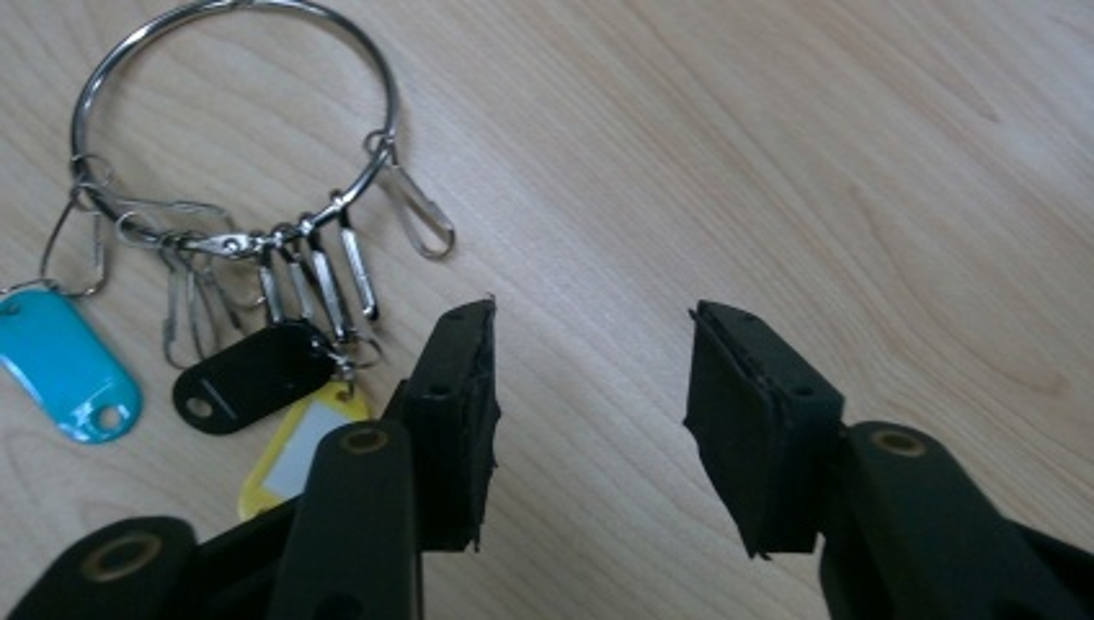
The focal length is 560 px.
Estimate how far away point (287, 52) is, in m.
0.170
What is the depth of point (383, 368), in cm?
16.4
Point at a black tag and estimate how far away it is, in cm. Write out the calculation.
Pixel: (251, 375)
Endpoints: (179, 415), (327, 341)
Apparent span = sqrt((327 - 179)**2 + (415 - 341)**2) = 165 px
Actual span ~ 4.3 cm
Distance = focal length * actual span / apparent span = 560 * 4.3 / 165 = 14.6 cm
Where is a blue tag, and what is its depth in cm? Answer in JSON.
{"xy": [65, 360], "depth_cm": 15.1}
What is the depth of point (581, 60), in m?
0.180
